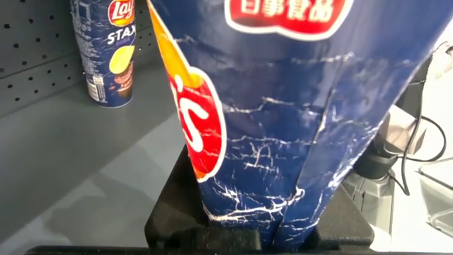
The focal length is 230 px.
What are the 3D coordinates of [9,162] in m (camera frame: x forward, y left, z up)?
(0.278, 0.265, -0.037)

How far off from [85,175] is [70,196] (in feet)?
0.100

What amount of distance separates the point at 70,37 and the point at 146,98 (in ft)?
0.460

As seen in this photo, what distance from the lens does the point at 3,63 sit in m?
0.278

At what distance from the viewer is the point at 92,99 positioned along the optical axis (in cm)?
37.6

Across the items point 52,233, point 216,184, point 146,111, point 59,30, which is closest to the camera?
point 216,184

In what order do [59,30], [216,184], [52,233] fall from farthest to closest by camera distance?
[59,30] > [52,233] > [216,184]

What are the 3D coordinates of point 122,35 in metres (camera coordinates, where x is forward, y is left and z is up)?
(0.305, 0.140, 0.127)

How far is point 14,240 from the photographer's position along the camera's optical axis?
232mm

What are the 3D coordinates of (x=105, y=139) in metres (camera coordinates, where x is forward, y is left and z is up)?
(0.339, 0.179, -0.011)

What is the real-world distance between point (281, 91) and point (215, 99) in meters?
0.013

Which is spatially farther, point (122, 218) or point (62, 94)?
point (62, 94)

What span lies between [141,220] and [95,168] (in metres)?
0.095

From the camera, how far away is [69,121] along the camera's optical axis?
337mm

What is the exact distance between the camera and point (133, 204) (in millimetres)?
291

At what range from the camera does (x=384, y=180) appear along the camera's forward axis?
382 millimetres

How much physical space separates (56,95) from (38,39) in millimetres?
90

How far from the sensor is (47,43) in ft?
1.015

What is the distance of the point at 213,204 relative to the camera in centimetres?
6.7

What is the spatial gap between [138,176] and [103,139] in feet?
0.263

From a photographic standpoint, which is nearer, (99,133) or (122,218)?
(122,218)

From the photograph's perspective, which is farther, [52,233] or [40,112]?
[40,112]

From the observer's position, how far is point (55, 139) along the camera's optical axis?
1.029ft
